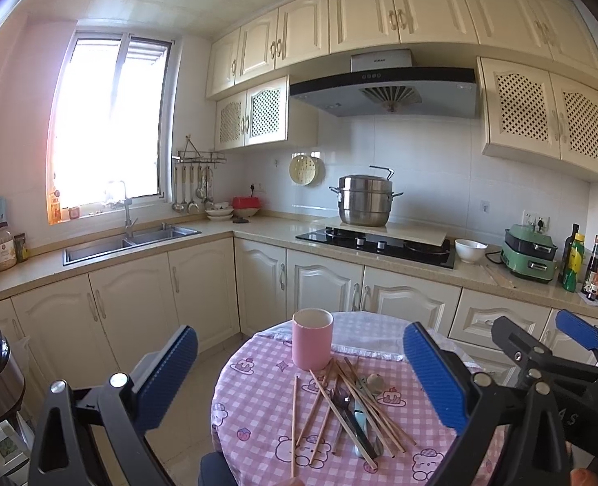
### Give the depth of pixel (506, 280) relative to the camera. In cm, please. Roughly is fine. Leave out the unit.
70

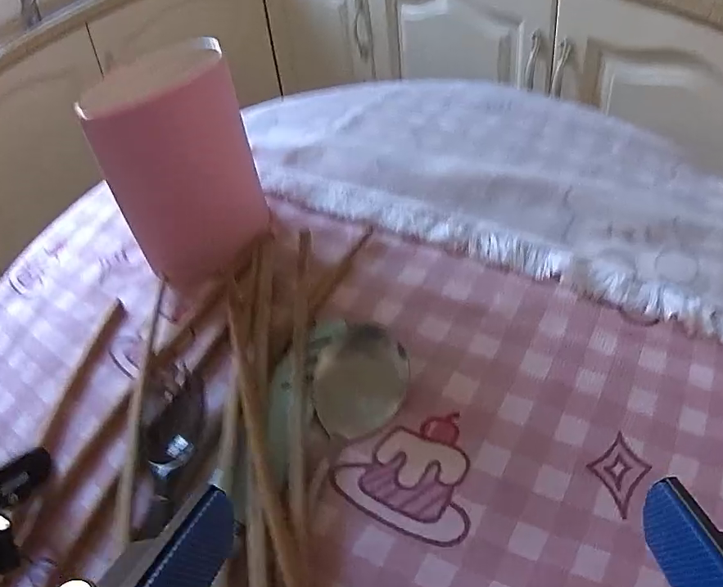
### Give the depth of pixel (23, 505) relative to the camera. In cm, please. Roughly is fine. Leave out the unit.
19

